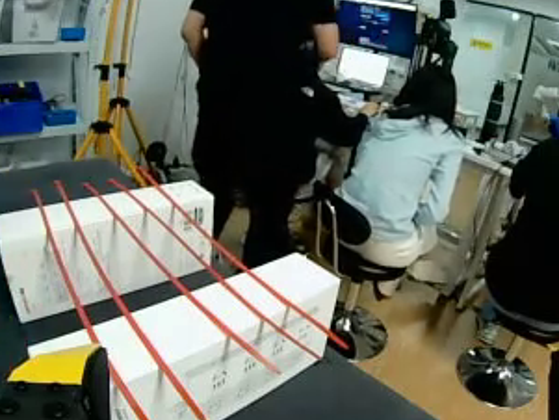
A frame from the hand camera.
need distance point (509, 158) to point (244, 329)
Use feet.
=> 5
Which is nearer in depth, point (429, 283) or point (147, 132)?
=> point (429, 283)
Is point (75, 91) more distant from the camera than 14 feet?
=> No
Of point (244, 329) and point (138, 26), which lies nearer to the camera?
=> point (244, 329)
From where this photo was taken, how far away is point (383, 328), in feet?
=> 5
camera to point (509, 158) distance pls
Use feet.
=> 5
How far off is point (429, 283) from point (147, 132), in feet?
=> 7
